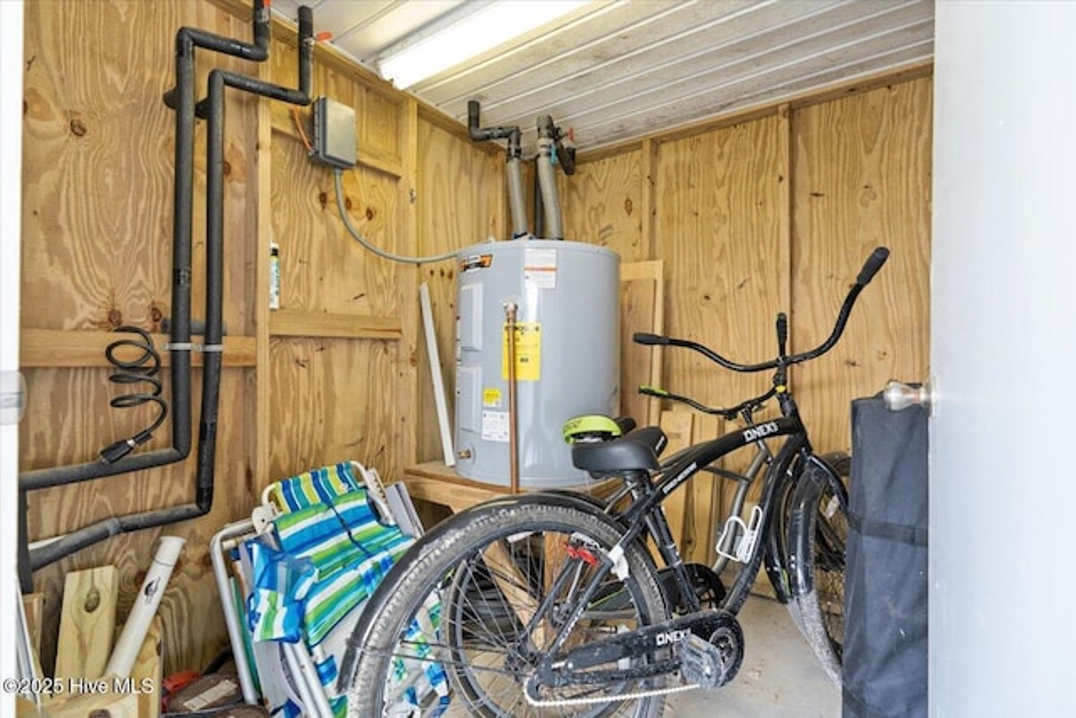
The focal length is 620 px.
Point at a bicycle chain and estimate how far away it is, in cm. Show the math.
Location: (602, 698)
Edge pixels: (527, 700), (698, 686)
Size in the image = √((698 − 527)² + (700 − 686)²) = 172 px
Real size ≈ 34.9 cm
Distance from the camera = focal length × real size / size in the image = 620 × 34.9 / 172 = 125.8 cm
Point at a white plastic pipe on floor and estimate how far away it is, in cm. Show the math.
Location: (143, 607)
Edge pixels: (115, 675), (175, 537)
Size in the image = √((175 − 115)² + (675 − 537)²) = 150 px
Real size ≈ 33.5 cm
Distance from the camera = focal length × real size / size in the image = 620 × 33.5 / 150 = 138.5 cm
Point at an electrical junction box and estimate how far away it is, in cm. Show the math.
Location: (335, 133)
Edge pixels: (328, 98), (342, 168)
Size in the image = √((342 − 328)² + (168 − 98)²) = 71 px
Real size ≈ 20.8 cm
Distance from the camera = focal length × real size / size in the image = 620 × 20.8 / 71 = 181.6 cm
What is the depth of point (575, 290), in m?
1.779
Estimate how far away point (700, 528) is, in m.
2.234
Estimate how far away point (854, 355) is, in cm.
210.5
